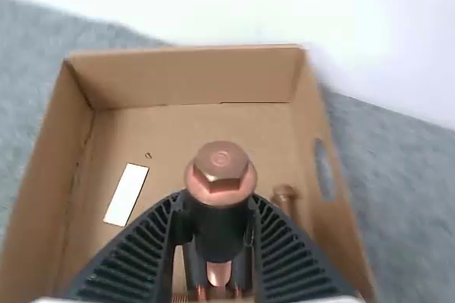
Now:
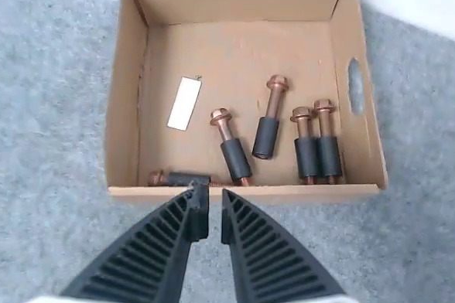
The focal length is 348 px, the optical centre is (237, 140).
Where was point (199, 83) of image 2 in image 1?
[146, 169]
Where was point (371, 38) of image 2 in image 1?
[336, 120]
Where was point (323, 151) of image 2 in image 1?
hidden
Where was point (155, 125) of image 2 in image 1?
[89, 221]
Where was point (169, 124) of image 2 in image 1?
[106, 219]
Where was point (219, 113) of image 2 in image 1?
hidden
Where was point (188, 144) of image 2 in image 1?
hidden
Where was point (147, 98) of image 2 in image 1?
[82, 189]
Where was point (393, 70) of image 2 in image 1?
[363, 153]
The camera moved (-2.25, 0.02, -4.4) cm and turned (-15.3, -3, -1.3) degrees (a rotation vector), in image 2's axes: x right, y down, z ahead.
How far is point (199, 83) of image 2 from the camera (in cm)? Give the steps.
Match in image 1: (146, 169)
Lens distortion: small
Without the rotation = (146, 169) rotated by (15.3, 3, 1.3) degrees = (165, 74)
Disparity in x = 165 − 199 = -34 px
Pixels from centre = 165 − 237 = -72 px
Depth = (focal length × move right − pixels from centre × move ahead) / disparity = (348 × (-2.25) − (-72) × (-4.4)) / (-34) = (-783 − 316.8) / (-34) = -1099.8 / (-34) = 32.3 cm
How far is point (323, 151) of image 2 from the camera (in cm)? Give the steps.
Match in image 1: hidden, so can't triangulate
Depth by eye ≈ 29.8 cm
